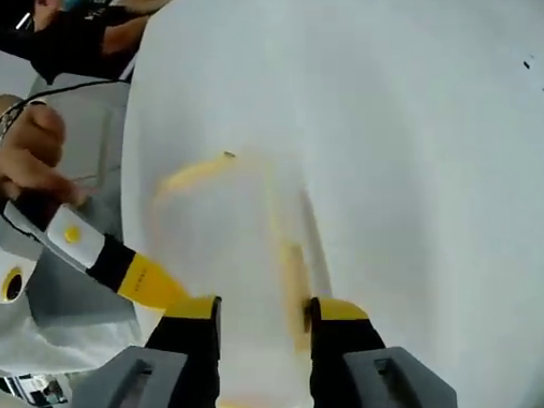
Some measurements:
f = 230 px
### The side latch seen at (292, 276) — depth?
7.3 inches.

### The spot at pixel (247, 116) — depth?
8.5 inches.

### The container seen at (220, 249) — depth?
8.5 inches.

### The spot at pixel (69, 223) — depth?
3.1 inches.

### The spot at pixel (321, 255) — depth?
7.0 inches.

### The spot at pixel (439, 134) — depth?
5.6 inches.

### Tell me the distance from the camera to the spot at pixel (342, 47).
7.1 inches.

